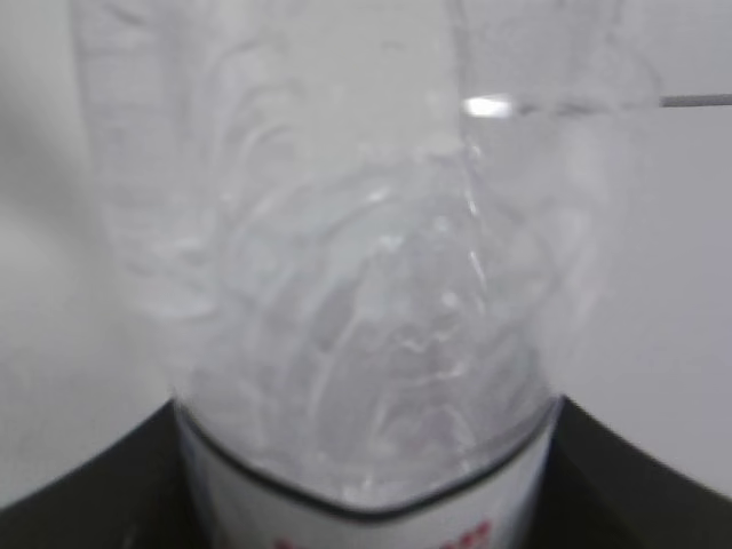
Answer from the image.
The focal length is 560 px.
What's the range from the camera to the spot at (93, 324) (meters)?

0.25

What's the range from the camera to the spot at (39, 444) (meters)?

0.23

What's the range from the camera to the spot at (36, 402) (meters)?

0.22

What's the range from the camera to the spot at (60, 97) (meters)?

0.23

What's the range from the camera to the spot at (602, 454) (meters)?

0.07

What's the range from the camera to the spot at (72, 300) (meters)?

0.24

